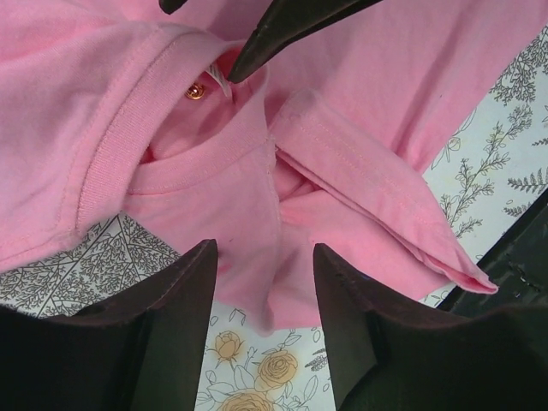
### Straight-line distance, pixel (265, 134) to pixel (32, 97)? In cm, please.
The segment joining pixel (265, 134) and pixel (32, 97) has a length of 9.1 cm.

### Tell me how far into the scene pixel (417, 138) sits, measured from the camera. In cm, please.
The scene depth at pixel (417, 138) is 20.2 cm.

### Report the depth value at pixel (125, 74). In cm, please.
The range from the camera to pixel (125, 74) is 13.0 cm.

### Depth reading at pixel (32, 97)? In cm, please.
Pixel (32, 97) has a depth from the camera of 12.2 cm.

